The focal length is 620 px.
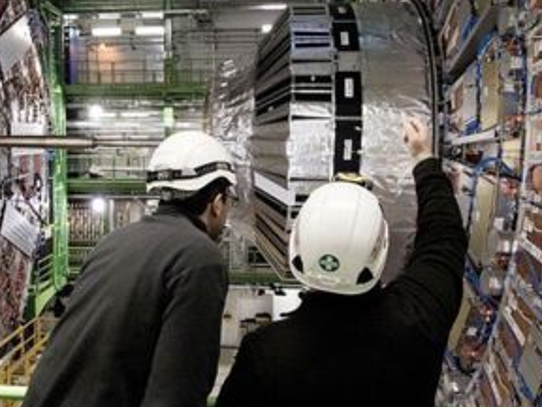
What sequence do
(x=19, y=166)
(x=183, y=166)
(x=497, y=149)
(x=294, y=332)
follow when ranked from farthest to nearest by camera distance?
(x=19, y=166)
(x=497, y=149)
(x=183, y=166)
(x=294, y=332)

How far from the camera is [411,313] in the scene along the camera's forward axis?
1.35 metres

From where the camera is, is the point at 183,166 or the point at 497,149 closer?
the point at 183,166

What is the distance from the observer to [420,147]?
2.48 meters

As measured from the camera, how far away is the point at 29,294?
6.82m

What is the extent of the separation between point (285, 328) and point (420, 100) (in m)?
1.48

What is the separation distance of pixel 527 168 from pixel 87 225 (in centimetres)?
797

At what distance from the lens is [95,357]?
1.42 meters

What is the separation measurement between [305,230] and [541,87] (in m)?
0.90

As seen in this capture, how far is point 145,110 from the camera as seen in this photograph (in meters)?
8.50

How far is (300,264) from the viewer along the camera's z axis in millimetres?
1413

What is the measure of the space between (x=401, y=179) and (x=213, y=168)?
0.98 metres

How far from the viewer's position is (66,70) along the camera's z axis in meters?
8.50

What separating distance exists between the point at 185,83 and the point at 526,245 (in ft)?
22.2

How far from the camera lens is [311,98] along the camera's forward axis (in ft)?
8.23

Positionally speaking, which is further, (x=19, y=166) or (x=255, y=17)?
(x=255, y=17)

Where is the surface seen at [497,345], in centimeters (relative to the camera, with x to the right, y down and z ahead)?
(72, 46, 216)

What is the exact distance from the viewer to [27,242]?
243 inches

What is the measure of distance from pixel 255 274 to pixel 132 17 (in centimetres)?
391

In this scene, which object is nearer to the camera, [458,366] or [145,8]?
[458,366]

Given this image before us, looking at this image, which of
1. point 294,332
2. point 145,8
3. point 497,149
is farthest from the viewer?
point 145,8

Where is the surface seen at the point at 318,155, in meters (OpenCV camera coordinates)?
(0.18, -0.19, 2.50)

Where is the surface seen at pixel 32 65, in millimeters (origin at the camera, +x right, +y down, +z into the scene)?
(-2639, -1540, 6553)
